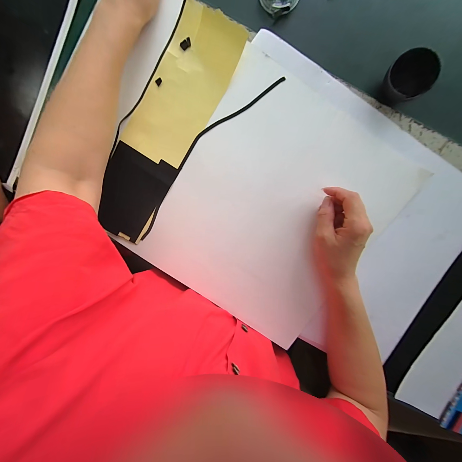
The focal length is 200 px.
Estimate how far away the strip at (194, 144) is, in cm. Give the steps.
Edges: (284, 76), (139, 239)
Actual size ≈ 34.5 cm
Size in the image = √((284 - 139)² + (239 - 76)²) = 218 px
Depth = focal length · actual size / size in the image = 200 · 34.5 / 218 = 31.7 cm
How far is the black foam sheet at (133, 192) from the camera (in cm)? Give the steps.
Edges: (148, 157), (111, 232)
Actual size ≈ 13.6 cm
Size in the image = √((148 - 111)² + (232 - 157)²) = 84 px
Depth = focal length · actual size / size in the image = 200 · 13.6 / 84 = 32.4 cm
